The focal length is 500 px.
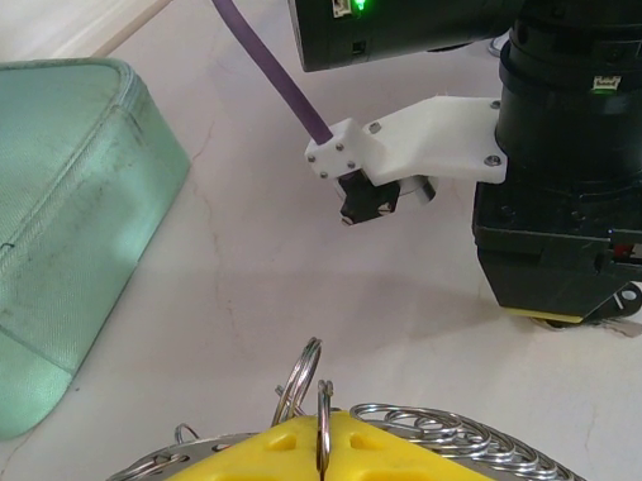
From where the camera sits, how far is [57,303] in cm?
28.4

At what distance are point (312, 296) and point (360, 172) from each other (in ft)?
0.38

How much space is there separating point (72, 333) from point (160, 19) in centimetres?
43.1

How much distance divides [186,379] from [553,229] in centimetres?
21.4

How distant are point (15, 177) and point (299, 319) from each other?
0.620 feet

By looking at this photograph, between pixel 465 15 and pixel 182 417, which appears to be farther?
pixel 182 417

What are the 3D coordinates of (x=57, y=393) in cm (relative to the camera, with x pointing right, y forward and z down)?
(-15.8, 29.2, 9.2)

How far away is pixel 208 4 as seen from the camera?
0.58 m

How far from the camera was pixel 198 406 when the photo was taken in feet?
0.90

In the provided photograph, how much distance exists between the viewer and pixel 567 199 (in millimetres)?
174

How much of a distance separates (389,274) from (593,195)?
14.2 cm

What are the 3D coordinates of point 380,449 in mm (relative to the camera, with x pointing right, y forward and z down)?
(9, 77, 33)

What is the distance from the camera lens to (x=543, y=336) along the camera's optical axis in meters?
0.25

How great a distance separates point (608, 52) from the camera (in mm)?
140

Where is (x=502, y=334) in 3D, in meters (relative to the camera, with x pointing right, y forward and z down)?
(0.095, 0.260, 0.050)

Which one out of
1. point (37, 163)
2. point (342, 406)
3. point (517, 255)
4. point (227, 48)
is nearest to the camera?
point (517, 255)

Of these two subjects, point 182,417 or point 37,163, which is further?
point 37,163

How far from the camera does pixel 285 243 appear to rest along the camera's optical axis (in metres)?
0.33

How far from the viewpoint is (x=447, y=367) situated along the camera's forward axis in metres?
0.26

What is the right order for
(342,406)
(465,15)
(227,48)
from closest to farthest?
(465,15) → (342,406) → (227,48)

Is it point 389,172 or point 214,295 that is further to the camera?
point 214,295

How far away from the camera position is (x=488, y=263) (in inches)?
8.01

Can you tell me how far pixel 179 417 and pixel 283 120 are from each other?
248mm
